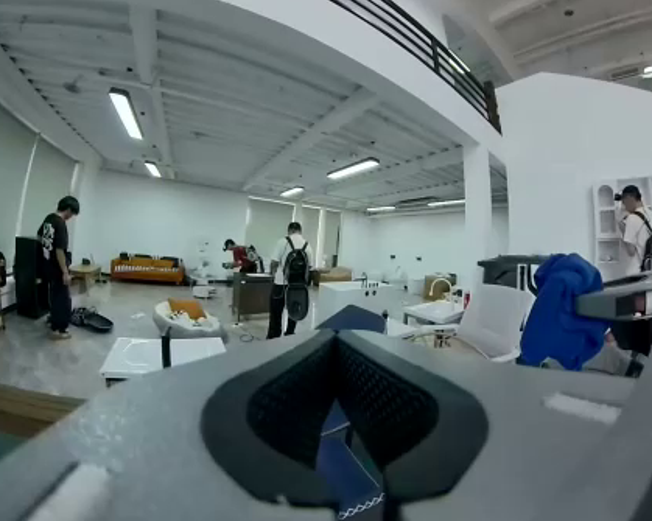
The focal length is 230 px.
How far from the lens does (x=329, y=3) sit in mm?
1034

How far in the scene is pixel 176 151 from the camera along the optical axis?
12.097 ft

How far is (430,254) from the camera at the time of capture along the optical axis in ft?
17.710

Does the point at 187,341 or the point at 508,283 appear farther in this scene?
the point at 508,283

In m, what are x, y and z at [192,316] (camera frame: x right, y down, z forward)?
(-1.770, 0.793, 2.943)

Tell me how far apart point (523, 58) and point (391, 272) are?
21.049 ft

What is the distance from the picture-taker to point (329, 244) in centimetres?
574.1

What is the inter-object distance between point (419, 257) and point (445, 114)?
4137 millimetres

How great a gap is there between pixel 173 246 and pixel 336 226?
12.737ft

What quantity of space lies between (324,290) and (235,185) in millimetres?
3158

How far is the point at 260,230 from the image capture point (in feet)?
17.155

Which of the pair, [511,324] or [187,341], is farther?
[187,341]

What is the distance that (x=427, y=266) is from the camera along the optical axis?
544.8cm

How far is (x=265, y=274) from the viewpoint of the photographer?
156.84 inches

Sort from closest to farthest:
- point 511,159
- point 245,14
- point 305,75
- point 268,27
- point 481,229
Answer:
point 245,14 < point 268,27 < point 305,75 < point 481,229 < point 511,159

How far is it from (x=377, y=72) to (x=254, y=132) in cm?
223.5

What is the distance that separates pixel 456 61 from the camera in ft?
7.076

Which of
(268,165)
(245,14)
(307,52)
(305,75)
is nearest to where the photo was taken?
(245,14)

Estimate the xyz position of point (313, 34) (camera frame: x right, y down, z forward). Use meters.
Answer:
(-0.087, -1.367, 1.037)

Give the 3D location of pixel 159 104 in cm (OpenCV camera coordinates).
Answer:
(-196.9, -171.4, 201.4)

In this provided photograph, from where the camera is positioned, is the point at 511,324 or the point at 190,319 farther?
the point at 190,319

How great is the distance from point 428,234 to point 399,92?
4379 mm

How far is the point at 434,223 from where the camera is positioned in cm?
530.8
